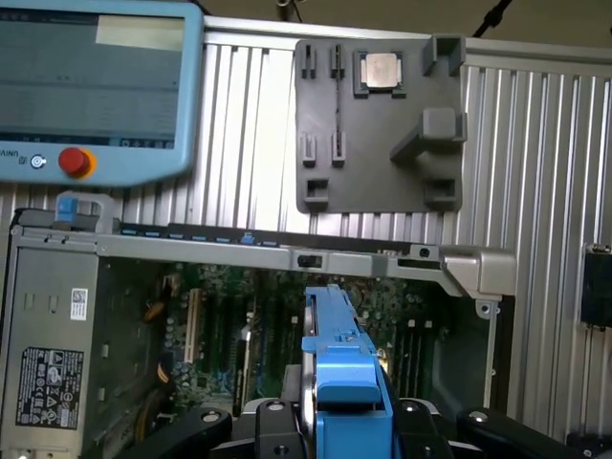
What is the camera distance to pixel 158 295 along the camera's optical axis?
43.1 centimetres

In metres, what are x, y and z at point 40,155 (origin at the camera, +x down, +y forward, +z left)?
(-0.091, 0.431, 0.306)

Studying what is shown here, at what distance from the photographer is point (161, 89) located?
442mm

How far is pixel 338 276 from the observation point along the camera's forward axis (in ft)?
1.449

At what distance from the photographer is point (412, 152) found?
41.7cm

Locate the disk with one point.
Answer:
(339,355)

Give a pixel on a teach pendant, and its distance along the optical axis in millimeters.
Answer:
(97,91), 443 millimeters

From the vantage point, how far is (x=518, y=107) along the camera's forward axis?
0.476 metres

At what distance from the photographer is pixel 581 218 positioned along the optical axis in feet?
1.550

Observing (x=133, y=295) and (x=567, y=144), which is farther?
(x=567, y=144)

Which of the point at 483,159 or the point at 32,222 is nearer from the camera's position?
the point at 32,222

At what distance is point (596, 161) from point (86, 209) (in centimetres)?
58.9

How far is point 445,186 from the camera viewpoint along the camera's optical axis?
44.4cm

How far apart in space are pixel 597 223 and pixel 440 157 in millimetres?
218

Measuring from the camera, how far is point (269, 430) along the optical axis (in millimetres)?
88

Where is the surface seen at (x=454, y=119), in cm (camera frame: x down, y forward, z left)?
(-10.1, 32.9, -13.2)

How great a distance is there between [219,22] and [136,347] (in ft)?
1.322

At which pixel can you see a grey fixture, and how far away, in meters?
[378,125], 0.468 meters

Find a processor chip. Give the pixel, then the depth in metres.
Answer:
(380, 70), 0.455 metres

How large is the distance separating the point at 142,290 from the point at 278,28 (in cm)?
35.9
